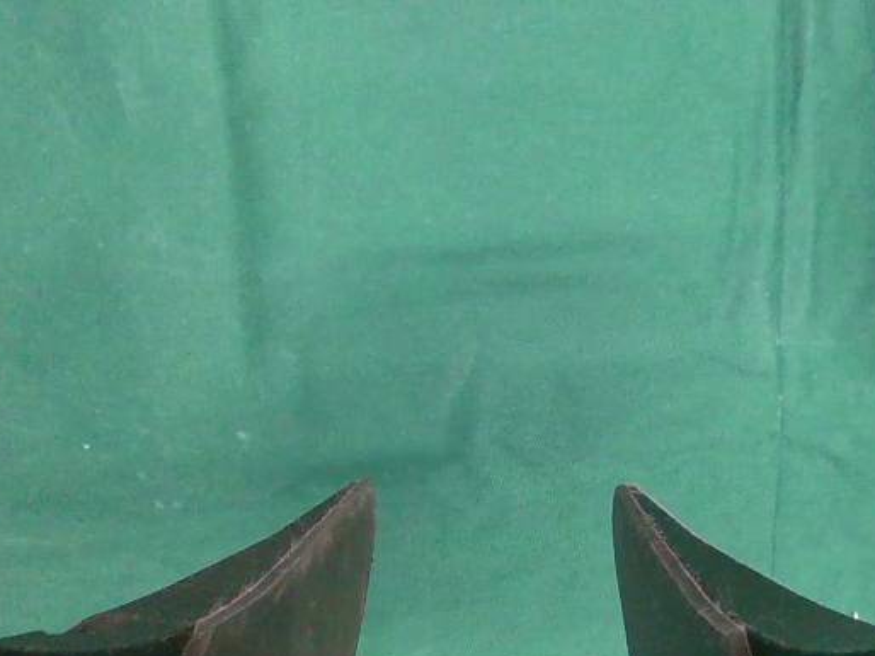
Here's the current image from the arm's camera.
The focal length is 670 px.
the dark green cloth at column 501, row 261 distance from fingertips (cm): 9
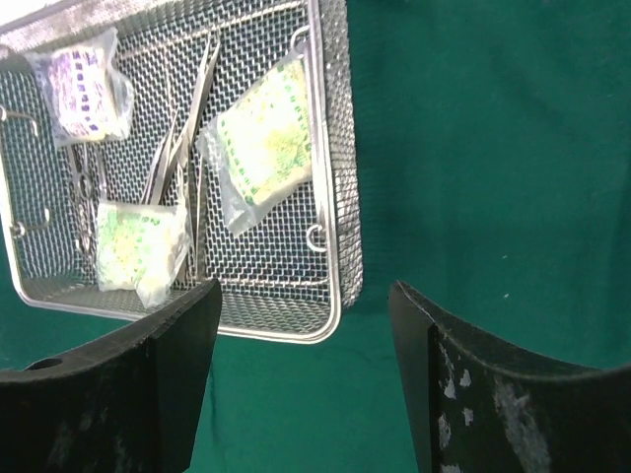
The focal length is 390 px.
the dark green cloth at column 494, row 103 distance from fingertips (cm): 17
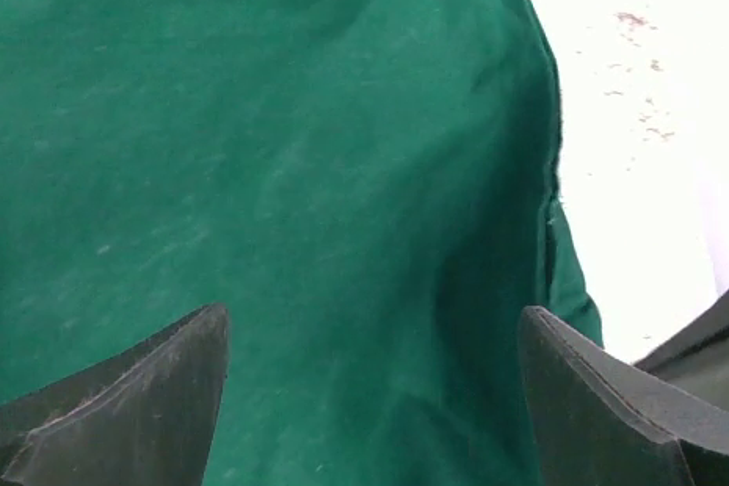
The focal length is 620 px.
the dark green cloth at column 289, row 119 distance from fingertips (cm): 12
